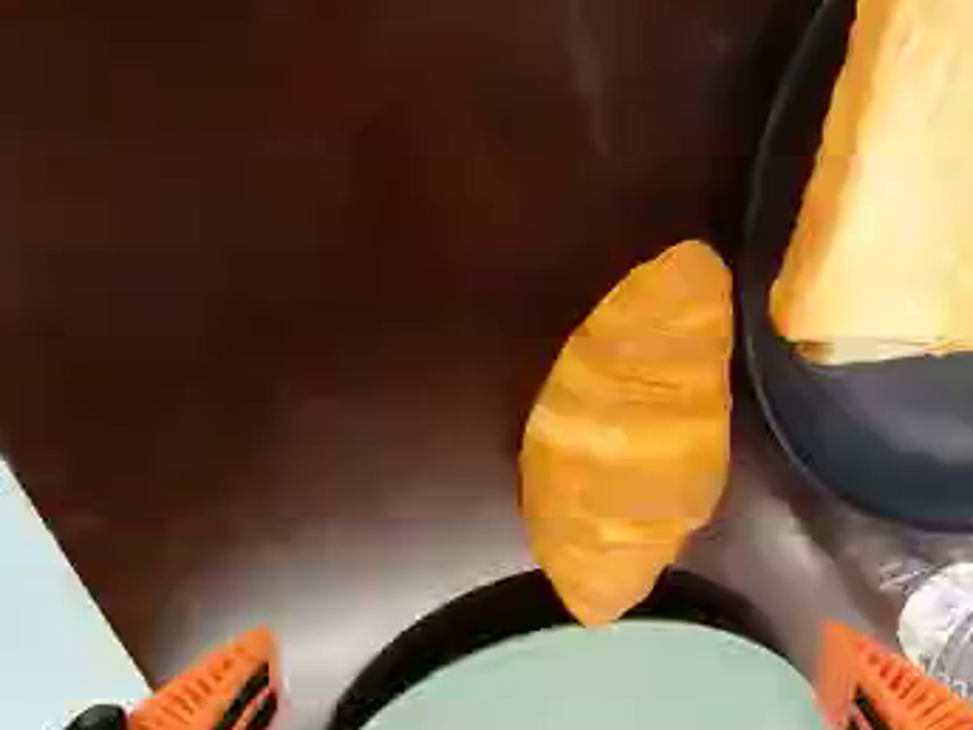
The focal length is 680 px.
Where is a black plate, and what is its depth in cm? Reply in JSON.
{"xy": [943, 442], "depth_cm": 27.1}
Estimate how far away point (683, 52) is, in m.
0.19
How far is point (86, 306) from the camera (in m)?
0.20
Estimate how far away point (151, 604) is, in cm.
24.9
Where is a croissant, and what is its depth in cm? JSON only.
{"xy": [626, 434], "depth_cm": 20.5}
